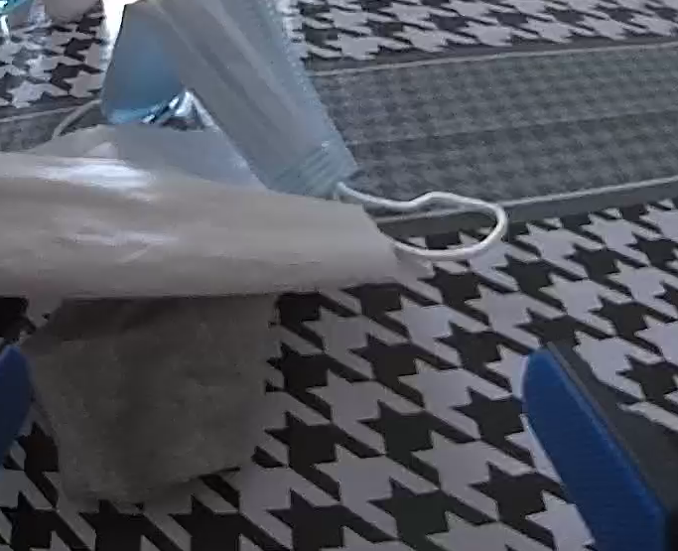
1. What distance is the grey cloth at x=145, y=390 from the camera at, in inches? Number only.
5
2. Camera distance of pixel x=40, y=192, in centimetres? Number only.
13
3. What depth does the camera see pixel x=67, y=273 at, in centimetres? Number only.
13
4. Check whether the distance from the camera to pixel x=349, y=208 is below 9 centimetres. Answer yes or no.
no
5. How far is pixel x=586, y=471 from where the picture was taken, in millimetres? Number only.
91
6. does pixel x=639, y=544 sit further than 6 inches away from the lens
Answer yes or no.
no
